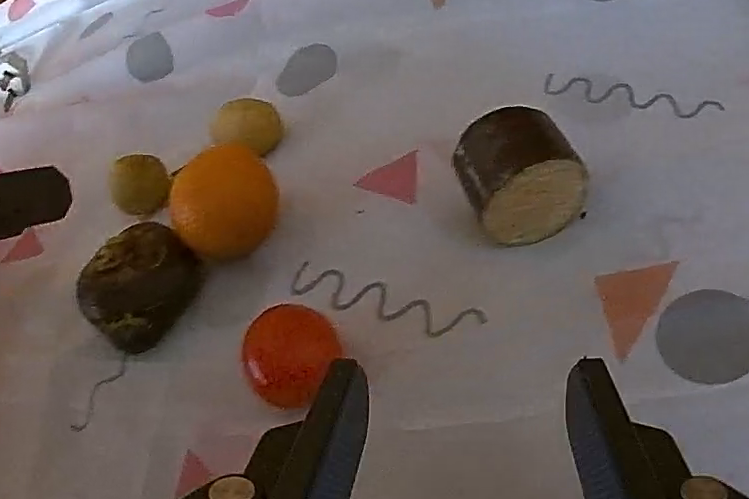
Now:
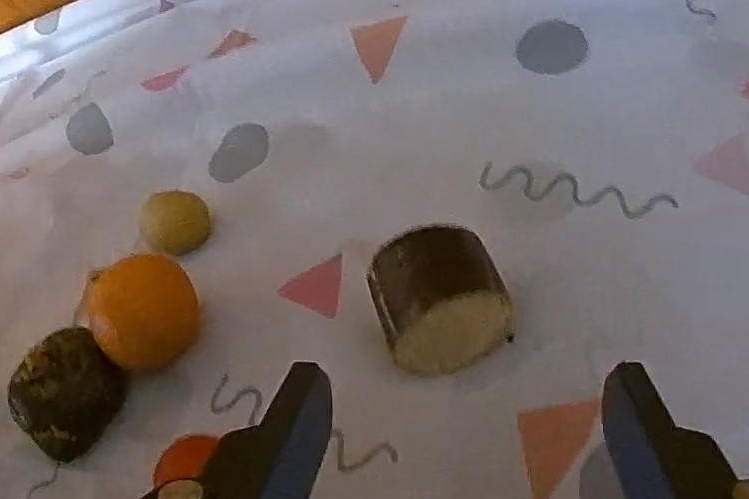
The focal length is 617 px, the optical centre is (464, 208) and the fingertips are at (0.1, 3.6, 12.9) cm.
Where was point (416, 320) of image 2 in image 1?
[508, 181]
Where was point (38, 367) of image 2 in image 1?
[114, 257]
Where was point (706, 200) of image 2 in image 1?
out of view
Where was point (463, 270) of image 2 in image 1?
[546, 144]
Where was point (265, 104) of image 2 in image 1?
[331, 27]
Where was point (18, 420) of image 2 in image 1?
[87, 314]
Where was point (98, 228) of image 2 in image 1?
[168, 137]
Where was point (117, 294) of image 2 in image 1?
[198, 184]
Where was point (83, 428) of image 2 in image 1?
[159, 317]
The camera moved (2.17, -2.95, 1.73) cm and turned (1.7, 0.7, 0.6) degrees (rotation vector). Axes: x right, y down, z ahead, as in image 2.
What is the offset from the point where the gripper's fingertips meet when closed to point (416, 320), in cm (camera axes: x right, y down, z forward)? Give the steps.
Same point in image 1: (508, 181)
Lens distortion: small
Without the rotation = (508, 181) rotated by (-1.7, -0.7, -0.6) degrees = (500, 199)
Parallax in y = 199 − 320 = -121 px
Pixels from centre = 199 − 208 = -9 px
Depth = (focal length × move down − pixels from centre × move ahead) / parallax = (617 × (-2.95) − (-9) × 1.73) / (-121) = (-1820.15 − (-15.57)) / (-121) = -1804.58 / (-121) = 14.9 cm
Right of the camera = (x − centre x) × depth / focal length = (416 − 464) × 14.9 / 617 = -1.2 cm
Down from the camera = (y − centre y) × depth / focal length = (320 − 208) × 14.9 / 617 = 2.7 cm
From the fingertips = (right, down, depth) − fingertips = (-1.2, 2.7, 14.9) − (0.1, 3.6, 12.9) = (-1.3, -0.9, 2.0) cm
Is that point where the fingertips would close? no
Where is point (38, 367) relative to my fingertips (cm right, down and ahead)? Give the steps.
Same point in image 1: (114, 257)
Lens distortion: too large to triangulate
Depth by eye ≈ 16.3 cm
Right of the camera ≈ -14.1 cm
Down from the camera ≈ 5.3 cm
From the fingertips = (right, down, depth) − fingertips = (-14.1, 5.3, 16.3) − (0.1, 3.6, 12.9) = (-14.2, 1.7, 3.4) cm
Is that point where the fingertips would close? no
